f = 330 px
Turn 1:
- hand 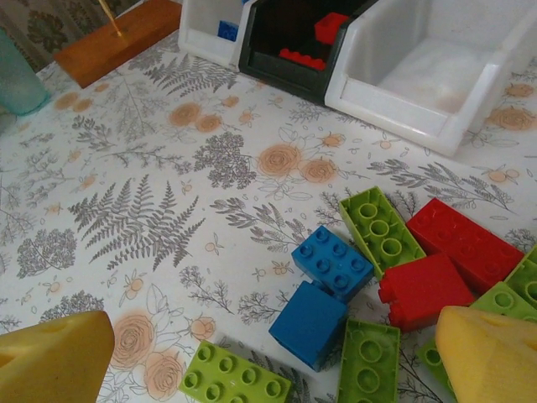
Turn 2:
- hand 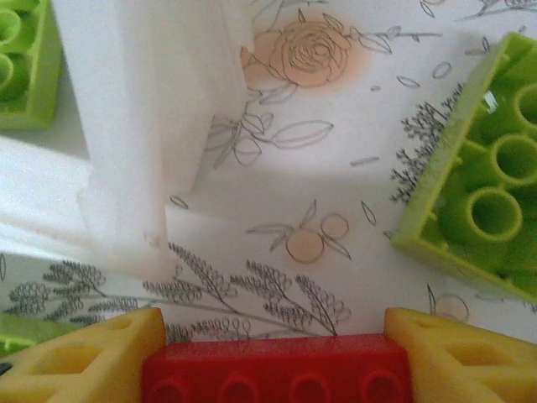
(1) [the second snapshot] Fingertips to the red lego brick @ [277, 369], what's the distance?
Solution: My estimate: 21 millimeters.
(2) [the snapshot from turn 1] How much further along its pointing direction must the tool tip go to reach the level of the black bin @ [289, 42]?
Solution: About 361 millimeters along the axis.
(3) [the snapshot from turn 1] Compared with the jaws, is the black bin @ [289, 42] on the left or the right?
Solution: Confirmed: right.
